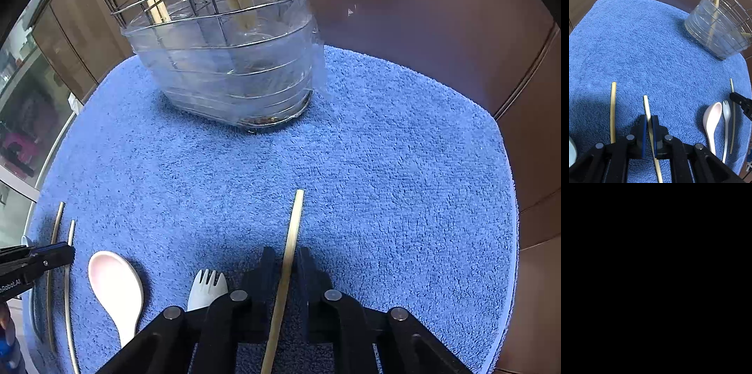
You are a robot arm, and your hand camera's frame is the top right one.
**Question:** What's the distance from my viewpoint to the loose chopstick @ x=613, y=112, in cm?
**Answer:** 10.7

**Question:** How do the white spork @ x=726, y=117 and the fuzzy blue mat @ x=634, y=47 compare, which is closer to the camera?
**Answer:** fuzzy blue mat

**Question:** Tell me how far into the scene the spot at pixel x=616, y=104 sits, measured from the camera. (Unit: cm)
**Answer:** 11.3

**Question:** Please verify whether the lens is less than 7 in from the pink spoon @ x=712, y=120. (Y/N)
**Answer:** Y

